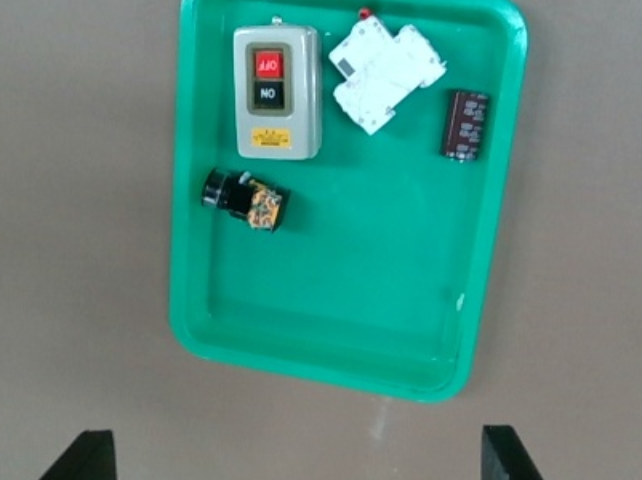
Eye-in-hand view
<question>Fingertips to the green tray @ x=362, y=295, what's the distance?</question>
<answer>The green tray @ x=362, y=295 lies roughly 37.7 cm from the fingertips.</answer>
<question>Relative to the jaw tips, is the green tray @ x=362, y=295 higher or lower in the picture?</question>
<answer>In the picture, the green tray @ x=362, y=295 appears higher than the jaw tips.</answer>
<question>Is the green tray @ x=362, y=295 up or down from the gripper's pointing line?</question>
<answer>In the gripper's frame, pointing straight at the green tray @ x=362, y=295 requires the gripper to move down.</answer>
